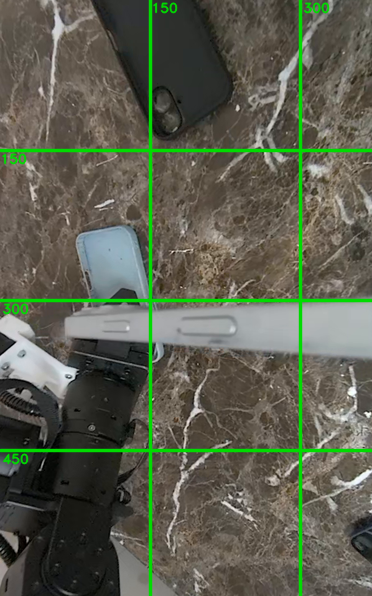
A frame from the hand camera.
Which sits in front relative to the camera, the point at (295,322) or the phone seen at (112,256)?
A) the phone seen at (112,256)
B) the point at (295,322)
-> B
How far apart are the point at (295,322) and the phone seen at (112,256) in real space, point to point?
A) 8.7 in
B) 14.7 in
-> B
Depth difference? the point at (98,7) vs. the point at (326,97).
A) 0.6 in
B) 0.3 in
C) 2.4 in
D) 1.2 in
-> C
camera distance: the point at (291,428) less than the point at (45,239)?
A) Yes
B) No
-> A
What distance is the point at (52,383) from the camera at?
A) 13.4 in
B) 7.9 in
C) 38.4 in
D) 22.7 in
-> A
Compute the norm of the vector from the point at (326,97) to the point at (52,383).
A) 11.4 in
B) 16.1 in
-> A
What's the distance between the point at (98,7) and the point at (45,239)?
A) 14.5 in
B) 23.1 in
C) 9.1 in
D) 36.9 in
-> C
